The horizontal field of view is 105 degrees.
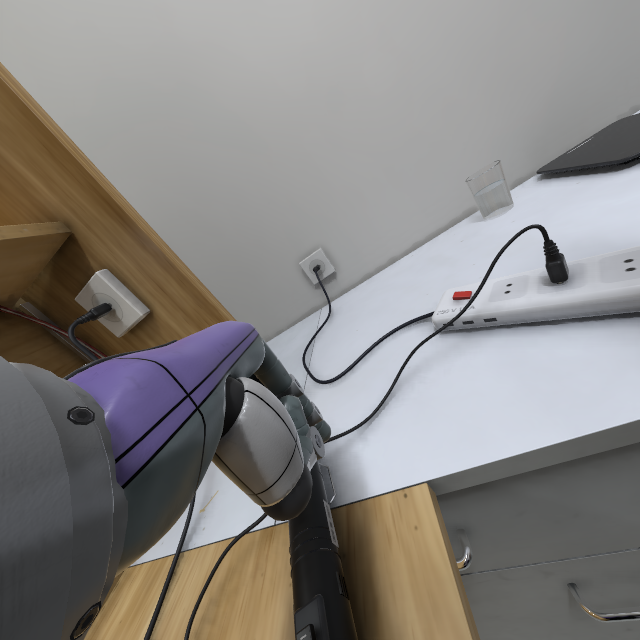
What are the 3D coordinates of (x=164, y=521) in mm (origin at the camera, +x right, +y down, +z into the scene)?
(-34, 44, 53)

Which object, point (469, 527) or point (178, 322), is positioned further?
point (178, 322)

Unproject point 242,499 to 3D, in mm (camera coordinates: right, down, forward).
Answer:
(-106, 246, 333)

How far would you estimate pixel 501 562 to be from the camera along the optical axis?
11.34 inches

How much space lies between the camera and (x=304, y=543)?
0.633ft

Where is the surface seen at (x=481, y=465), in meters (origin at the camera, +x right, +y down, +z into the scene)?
(0.132, 0.119, 0.199)

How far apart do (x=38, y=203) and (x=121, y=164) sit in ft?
1.660

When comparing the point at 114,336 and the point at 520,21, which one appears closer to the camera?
the point at 114,336

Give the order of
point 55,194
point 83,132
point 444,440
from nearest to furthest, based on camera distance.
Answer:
1. point 444,440
2. point 55,194
3. point 83,132

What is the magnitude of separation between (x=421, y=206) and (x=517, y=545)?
0.698 metres

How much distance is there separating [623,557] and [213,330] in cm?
47.5

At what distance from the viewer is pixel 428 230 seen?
69.9cm

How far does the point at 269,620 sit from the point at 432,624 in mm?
139

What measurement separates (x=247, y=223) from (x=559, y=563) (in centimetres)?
88.4

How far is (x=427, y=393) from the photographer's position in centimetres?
28.5

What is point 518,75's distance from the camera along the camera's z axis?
0.543 metres

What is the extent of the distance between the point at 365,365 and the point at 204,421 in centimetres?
36.1

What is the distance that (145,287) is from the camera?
36.6 cm

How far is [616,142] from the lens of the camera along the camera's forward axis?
44.6 centimetres

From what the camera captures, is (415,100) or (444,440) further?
(415,100)

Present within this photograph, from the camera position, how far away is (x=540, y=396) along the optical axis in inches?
8.32

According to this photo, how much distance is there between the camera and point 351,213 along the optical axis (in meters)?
0.698

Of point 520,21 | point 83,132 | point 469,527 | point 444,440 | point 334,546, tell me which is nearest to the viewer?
point 334,546
